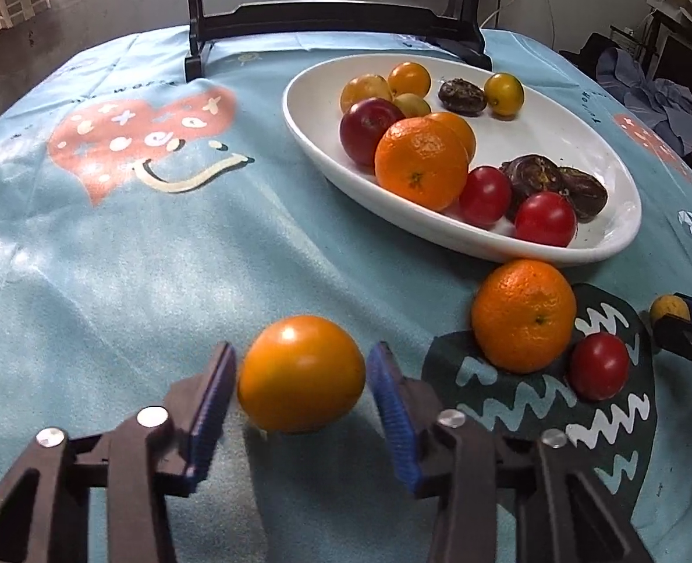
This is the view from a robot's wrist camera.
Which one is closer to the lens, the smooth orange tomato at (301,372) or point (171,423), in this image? point (171,423)
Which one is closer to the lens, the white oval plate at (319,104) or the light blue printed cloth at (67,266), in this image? light blue printed cloth
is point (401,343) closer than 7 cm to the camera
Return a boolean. false
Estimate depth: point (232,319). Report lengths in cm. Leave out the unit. 13.9
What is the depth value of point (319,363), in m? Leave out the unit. 0.101
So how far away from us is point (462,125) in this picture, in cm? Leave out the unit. 18.4
